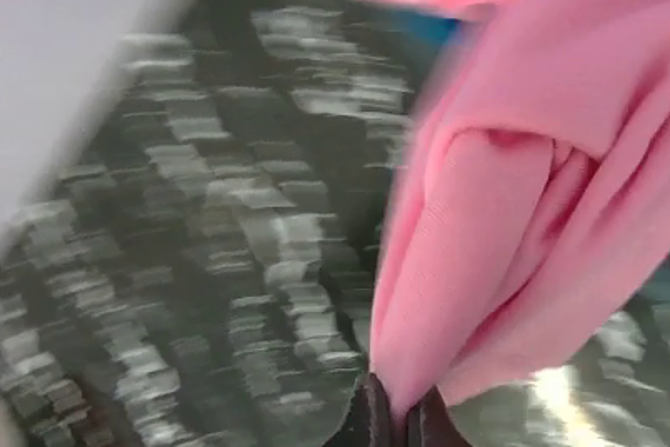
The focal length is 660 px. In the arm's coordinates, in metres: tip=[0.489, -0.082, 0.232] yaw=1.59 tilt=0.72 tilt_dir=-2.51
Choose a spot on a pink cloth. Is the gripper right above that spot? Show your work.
Pink cloth: at (655, 30)
Where the gripper would land: (604, 220)
Error right in the image ≈ 0.043 m
Error up in the image ≈ 0.078 m
Image right, in the arm's axes = (cos(yaw), sin(yaw)) = (cos(1.59), sin(1.59)) = (-0.019, 1.000)
Image up, in the arm's axes = (-sin(yaw), cos(yaw)) = (-1.000, -0.019)
Move = error right × image right + error up × image up = 0.043 × (-0.019, 1.000) + 0.078 × (-1.000, -0.019) = (-0.079, 0.042) m
Target = tip + move = (0.489, -0.082) + (-0.079, 0.042) = (0.410, -0.040) m
Distance to move = √((-0.079)² + 0.042²) = 0.089 m
Lined up (within 0.02 m)? 0.089 ≥ 0.02, so no
